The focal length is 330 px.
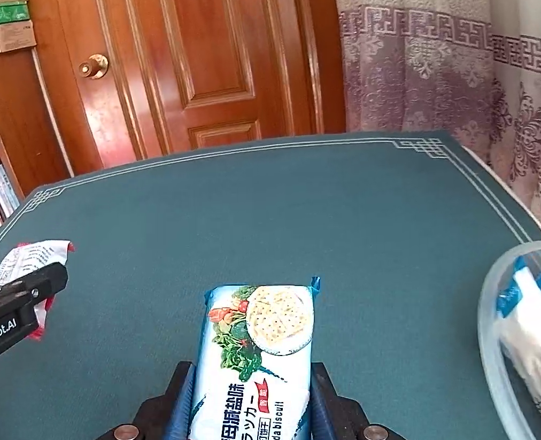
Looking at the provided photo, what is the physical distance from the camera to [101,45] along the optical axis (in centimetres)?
72.3

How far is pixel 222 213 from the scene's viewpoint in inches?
13.81

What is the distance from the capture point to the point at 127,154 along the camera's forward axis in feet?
2.926

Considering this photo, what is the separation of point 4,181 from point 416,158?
41.20 inches

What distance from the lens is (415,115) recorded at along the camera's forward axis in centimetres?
48.5

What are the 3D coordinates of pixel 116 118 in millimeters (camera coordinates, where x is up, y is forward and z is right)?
(305, 835, -425)

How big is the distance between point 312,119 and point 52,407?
846 millimetres

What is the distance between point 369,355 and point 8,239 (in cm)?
52.5

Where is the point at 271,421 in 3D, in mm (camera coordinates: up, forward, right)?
(-59, 85, 1)

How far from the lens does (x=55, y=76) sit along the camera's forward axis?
754 millimetres

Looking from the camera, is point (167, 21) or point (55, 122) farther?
point (55, 122)

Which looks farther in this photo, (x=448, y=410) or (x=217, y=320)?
(x=448, y=410)

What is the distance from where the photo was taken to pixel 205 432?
8.3 centimetres

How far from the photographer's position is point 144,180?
459 millimetres

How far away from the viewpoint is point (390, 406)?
0.158 meters

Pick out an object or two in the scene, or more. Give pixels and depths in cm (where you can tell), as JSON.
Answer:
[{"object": "brown door", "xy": [194, 29], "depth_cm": 72.8}, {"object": "clear bowl", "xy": [488, 328]}, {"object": "blue biscuit pack", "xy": [259, 381], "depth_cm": 9.5}]

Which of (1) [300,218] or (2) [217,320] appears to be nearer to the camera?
(2) [217,320]

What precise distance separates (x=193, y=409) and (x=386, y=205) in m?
0.293
